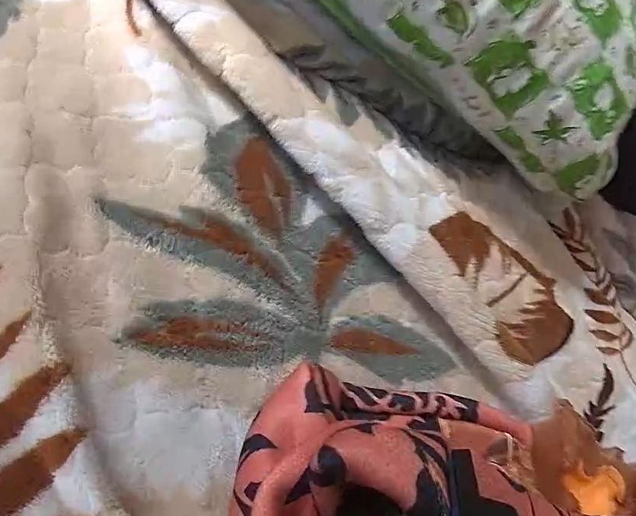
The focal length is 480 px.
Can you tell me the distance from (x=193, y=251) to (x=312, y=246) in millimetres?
57

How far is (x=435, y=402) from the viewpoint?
189 millimetres

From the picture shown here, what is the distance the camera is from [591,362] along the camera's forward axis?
11.20 inches

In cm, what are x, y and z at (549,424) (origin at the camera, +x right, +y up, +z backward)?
(12.5, -8.9, -22.3)

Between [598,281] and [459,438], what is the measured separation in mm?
286

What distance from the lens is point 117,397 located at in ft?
0.450

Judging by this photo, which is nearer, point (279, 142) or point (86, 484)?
point (86, 484)

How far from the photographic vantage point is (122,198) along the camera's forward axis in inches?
6.69

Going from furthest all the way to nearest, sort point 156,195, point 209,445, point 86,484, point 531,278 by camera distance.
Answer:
point 531,278
point 156,195
point 209,445
point 86,484

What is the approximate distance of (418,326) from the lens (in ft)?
0.737

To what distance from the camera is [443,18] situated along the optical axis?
22.8 centimetres

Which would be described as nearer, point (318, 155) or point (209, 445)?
point (209, 445)

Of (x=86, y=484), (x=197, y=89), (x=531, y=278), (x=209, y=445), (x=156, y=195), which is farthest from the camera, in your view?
(x=531, y=278)

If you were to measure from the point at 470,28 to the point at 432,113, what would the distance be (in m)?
0.088

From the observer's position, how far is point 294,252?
20.4 cm

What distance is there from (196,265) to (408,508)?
0.400ft

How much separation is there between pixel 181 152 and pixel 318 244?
0.074m

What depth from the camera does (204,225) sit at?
0.601 ft

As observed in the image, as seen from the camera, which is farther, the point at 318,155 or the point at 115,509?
the point at 318,155

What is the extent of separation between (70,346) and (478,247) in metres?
0.219

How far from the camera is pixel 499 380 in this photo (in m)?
0.225

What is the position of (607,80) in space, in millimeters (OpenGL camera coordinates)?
(164, 116, -233)
